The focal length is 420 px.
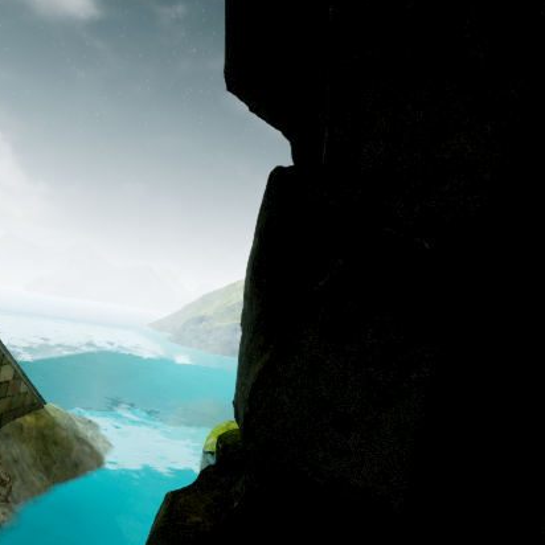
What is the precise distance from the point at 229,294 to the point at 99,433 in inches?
2508

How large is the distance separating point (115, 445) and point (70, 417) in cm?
247

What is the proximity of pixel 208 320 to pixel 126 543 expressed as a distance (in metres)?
47.4

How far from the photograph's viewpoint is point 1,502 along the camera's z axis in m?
8.31

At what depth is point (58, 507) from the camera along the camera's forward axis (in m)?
9.34

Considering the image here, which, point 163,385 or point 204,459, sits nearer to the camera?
point 204,459

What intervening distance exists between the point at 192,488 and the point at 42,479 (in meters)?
8.59

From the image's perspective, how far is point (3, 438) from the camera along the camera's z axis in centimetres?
939

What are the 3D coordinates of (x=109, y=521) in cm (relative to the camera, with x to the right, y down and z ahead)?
(-386, 580, 959)

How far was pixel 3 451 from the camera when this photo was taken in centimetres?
918

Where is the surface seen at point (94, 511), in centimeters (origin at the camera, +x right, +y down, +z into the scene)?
(-434, 575, 992)

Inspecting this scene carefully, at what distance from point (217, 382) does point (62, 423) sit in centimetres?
3229

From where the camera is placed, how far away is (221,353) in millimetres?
47798

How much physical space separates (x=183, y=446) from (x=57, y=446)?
18.1 feet

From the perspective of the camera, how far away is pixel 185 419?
123 feet

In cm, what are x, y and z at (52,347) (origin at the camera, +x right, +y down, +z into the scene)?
(-3763, 1280, 7012)

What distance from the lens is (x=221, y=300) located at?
75755mm

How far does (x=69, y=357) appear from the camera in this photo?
66640mm

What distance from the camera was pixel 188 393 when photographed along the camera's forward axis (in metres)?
41.5
